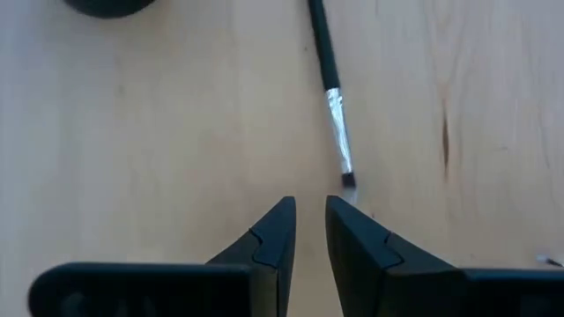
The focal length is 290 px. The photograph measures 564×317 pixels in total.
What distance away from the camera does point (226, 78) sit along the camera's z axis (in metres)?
0.147

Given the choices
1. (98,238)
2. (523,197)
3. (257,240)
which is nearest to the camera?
(257,240)

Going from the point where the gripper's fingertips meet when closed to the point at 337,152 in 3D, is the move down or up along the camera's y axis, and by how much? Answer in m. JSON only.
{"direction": "up", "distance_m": 0.023}

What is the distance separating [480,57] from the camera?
0.135m

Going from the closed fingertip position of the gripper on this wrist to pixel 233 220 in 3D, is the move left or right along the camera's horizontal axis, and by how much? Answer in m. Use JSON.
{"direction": "left", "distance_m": 0.035}

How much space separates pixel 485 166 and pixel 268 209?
10.3 centimetres

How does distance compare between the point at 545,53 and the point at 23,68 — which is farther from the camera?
the point at 23,68

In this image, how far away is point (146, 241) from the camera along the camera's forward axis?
0.145 meters

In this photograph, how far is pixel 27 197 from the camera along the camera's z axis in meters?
0.155

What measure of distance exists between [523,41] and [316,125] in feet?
0.344

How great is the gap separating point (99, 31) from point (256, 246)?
16.3 centimetres

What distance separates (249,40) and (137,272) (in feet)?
0.449

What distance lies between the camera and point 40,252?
0.495 ft

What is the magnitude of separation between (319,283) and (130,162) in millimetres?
114

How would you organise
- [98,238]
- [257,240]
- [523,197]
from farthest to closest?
1. [98,238]
2. [523,197]
3. [257,240]

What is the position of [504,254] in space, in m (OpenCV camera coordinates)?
(0.098, 0.041, 0.126)

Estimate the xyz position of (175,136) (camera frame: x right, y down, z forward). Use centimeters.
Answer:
(-5.6, -1.3, 14.8)

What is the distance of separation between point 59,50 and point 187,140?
9.5 cm

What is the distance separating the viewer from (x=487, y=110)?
13.2 cm

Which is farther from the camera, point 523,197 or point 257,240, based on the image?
point 523,197

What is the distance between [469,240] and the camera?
0.420 ft

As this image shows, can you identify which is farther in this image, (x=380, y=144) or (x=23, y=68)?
(x=23, y=68)

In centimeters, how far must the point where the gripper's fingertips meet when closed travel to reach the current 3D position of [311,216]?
2.8

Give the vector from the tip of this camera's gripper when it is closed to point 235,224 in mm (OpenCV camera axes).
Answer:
(-34, 12, 31)

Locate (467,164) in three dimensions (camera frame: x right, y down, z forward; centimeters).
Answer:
(8.5, 0.1, 13.1)

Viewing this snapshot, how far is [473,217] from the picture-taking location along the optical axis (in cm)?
12.9

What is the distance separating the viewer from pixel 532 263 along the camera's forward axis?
0.409ft
